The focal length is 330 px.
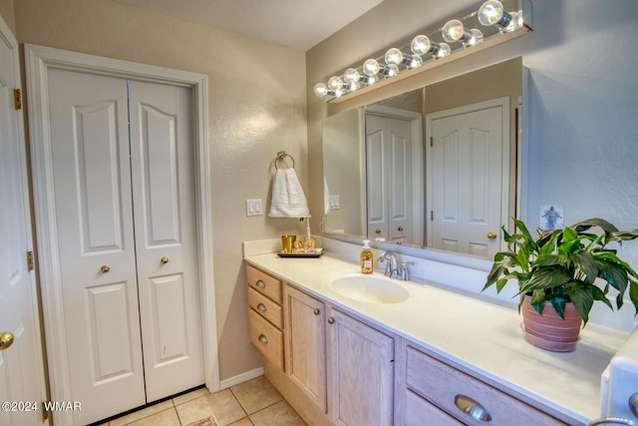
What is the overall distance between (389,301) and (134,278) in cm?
145

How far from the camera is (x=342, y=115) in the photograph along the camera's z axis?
211 centimetres

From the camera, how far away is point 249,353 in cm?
225

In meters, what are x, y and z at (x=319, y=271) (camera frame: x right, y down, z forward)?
(0.00, 0.32, 1.81)

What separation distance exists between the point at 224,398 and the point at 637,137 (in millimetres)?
2330

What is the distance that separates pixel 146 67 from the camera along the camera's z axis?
6.01 feet

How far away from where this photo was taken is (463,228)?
57.6 inches

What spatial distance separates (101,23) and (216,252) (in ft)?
4.55

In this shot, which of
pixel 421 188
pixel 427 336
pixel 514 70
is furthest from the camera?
pixel 421 188

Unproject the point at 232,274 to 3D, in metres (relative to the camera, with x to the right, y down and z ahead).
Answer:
(-0.57, 0.41, 2.17)

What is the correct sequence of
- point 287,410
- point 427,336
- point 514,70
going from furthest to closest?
point 287,410
point 514,70
point 427,336

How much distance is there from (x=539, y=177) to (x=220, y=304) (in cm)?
187

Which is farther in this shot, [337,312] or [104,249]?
[104,249]

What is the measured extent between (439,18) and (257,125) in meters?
1.23

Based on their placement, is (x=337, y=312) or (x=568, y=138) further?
(x=337, y=312)

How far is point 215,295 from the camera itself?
212 cm

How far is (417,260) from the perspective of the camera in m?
1.64

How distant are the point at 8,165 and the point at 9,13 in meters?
0.74

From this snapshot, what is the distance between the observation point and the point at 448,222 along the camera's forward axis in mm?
1521

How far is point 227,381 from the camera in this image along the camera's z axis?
2164 mm

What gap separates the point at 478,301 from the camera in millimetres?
1306

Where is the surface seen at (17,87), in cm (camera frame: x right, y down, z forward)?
(-136, -57, 149)

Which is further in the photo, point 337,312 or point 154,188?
point 154,188
